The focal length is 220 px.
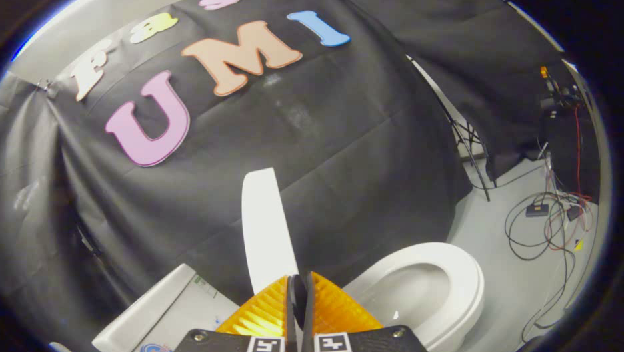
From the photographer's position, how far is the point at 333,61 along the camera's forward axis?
0.740 m

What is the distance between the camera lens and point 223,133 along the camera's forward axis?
0.653 m

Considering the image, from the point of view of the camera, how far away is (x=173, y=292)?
0.911ft

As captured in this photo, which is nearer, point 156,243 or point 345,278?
point 156,243

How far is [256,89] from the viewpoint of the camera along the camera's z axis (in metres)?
0.669

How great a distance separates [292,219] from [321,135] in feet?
1.075

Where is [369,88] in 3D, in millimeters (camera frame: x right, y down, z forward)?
(220, -386, 758)

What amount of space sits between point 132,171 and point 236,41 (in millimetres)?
670

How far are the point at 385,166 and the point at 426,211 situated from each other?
29.4cm

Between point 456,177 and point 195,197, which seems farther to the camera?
point 456,177

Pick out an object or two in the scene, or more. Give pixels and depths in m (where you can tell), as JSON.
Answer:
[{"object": "black cloth wall", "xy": [333, 145], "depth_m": 0.716}, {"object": "white tank", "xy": [160, 325]}, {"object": "white toilet lid", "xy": [265, 224]}, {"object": "thin stand leg", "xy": [471, 157], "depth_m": 0.895}]

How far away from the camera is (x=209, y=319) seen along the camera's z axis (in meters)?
0.292

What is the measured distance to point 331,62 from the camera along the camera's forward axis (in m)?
0.738

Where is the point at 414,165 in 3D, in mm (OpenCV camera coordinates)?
(396, -51, 782)

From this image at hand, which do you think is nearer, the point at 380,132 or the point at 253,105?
the point at 253,105

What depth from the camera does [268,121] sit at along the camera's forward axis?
68.2 centimetres

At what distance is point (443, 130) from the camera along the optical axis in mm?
868

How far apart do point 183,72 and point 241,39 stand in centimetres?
26.1
